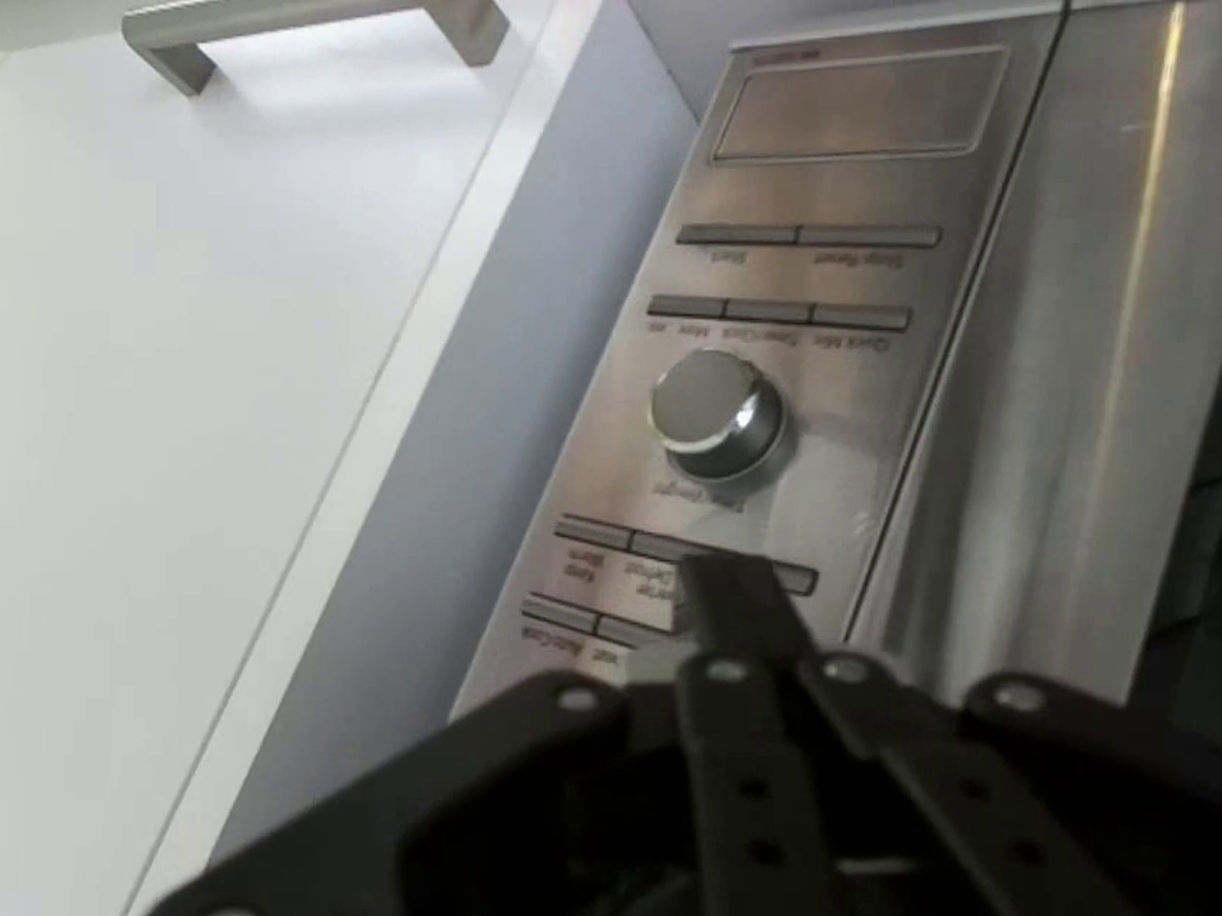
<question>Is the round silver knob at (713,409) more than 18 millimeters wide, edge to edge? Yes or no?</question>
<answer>Yes</answer>
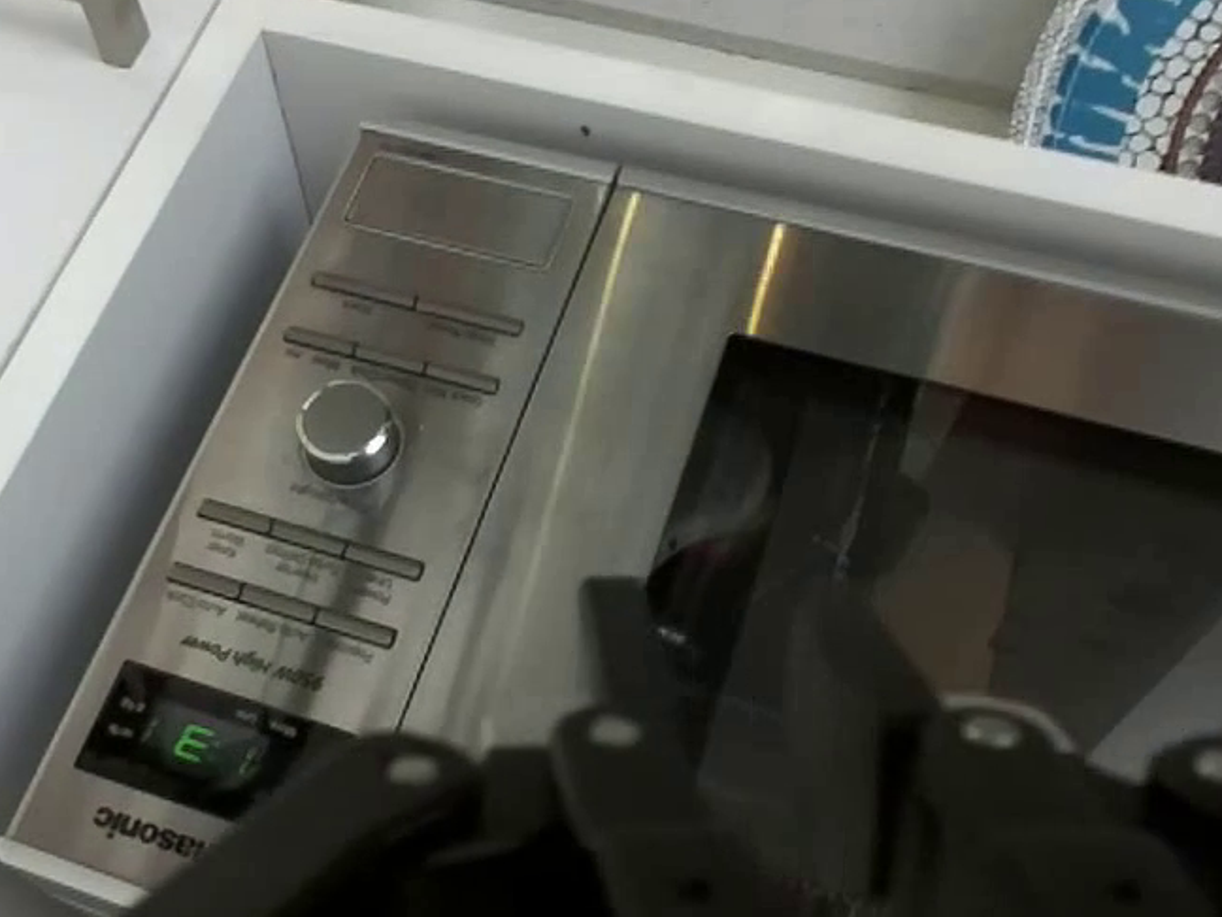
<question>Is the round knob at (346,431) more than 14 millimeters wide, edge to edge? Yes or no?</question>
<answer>Yes</answer>
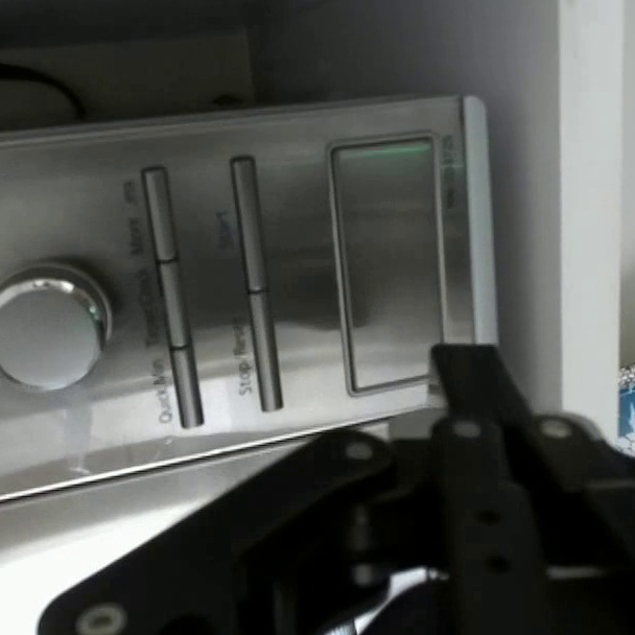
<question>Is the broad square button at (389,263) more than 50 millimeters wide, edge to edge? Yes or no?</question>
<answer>No</answer>
